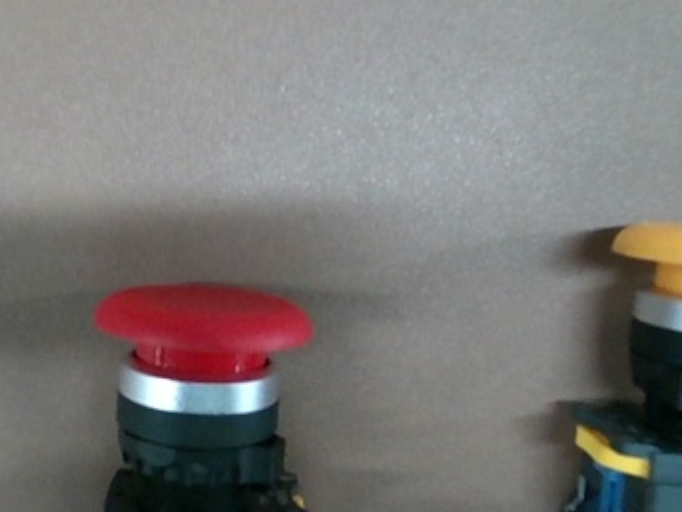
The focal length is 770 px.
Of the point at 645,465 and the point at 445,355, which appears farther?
the point at 445,355

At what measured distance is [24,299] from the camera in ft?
0.489

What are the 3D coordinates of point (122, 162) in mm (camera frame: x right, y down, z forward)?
(-43, -19, 150)

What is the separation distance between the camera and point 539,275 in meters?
0.161

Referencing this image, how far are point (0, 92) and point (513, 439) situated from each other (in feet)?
0.410

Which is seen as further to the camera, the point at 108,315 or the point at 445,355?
the point at 445,355

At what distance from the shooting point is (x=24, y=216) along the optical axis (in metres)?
0.148

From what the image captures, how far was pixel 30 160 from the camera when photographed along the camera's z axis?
5.82 inches

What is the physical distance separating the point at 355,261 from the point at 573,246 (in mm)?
44

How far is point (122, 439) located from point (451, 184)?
81 mm

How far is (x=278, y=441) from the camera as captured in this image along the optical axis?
13.8 centimetres

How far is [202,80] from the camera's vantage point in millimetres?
151

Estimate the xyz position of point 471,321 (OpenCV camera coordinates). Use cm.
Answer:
(2.6, 1.3, 16.0)

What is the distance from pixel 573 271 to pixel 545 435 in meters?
0.034

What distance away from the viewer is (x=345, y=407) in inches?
6.23

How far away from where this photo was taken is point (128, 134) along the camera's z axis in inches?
5.90

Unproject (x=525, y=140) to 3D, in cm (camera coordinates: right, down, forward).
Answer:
(3.6, -2.3, 15.9)

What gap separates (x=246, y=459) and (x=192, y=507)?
1.2 centimetres

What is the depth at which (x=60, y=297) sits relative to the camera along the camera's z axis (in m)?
0.150

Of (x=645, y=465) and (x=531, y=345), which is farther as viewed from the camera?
(x=531, y=345)

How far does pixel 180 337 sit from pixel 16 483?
0.058 meters
